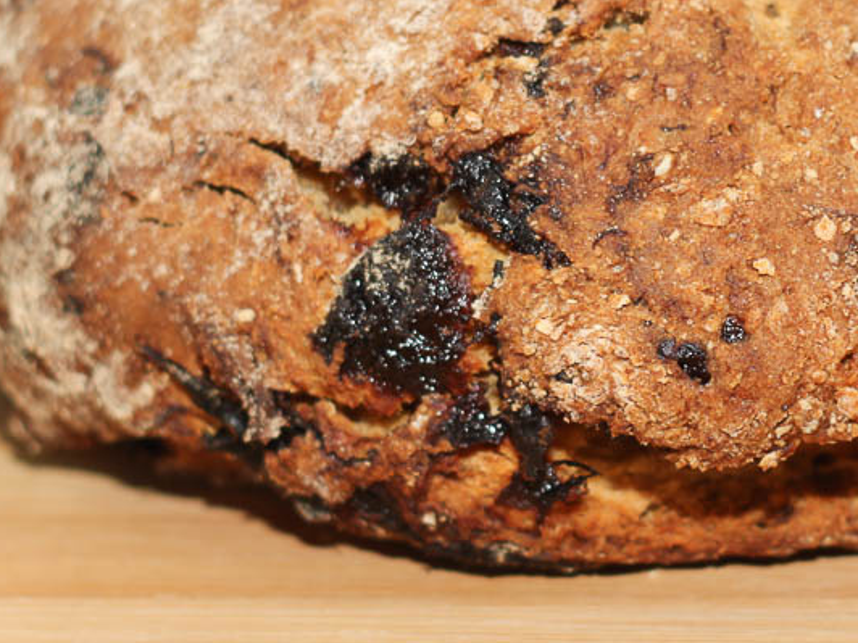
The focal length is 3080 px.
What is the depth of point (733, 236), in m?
0.345
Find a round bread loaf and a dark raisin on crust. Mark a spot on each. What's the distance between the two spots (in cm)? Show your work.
Round bread loaf: at (795, 110), depth ≈ 35.0 cm
Dark raisin on crust: at (402, 313), depth ≈ 35.1 cm
Difference across the image ≈ 5.1 cm
Depth difference = 35.1 - 35.0 = 0.1 cm
Distance = √(difference across the image² + depth difference²) = √(5.1² + 0.1²) = 5.1 cm
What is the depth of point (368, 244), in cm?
35.4
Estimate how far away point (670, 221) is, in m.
0.346
